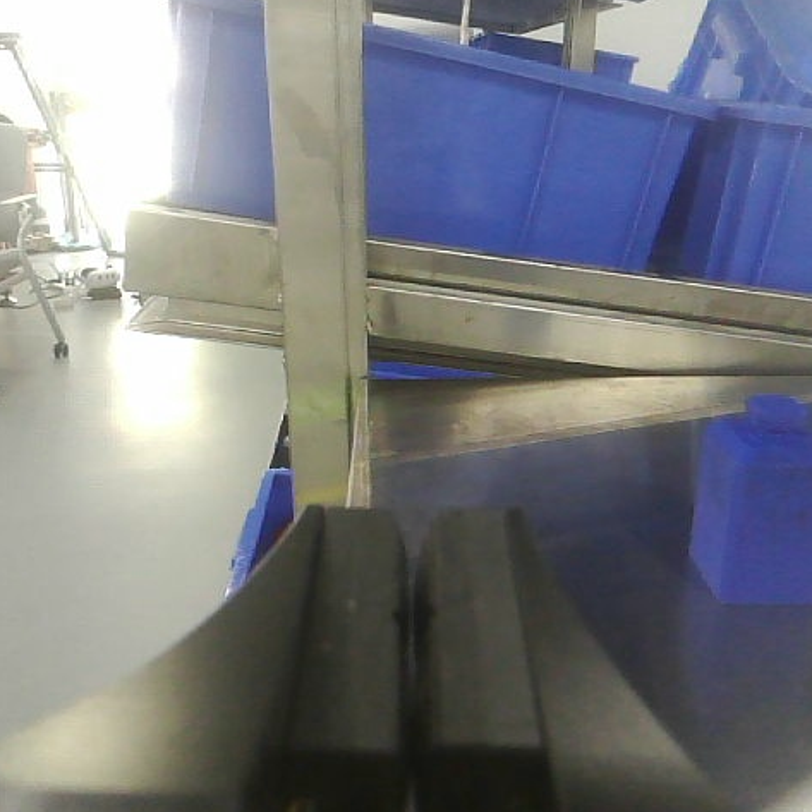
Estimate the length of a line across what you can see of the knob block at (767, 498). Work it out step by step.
Physical size ≈ 9.1 cm
Endpoints: (757, 604), (777, 395)
Size in the image = √((777 − 757)² + (604 − 395)²) = 210 px
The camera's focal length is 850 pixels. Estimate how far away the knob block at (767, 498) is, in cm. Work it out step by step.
Depth = focal length × physical size / size in the image = 850 × 9.1 / 210 = 36.8 cm
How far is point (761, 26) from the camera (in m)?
0.753
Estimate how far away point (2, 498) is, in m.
2.061
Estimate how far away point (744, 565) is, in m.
0.368
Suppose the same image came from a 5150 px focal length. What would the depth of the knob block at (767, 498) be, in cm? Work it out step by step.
Depth = focal length × physical size / size in the image = 5150 × 9.1 / 210 = 223.2 cm
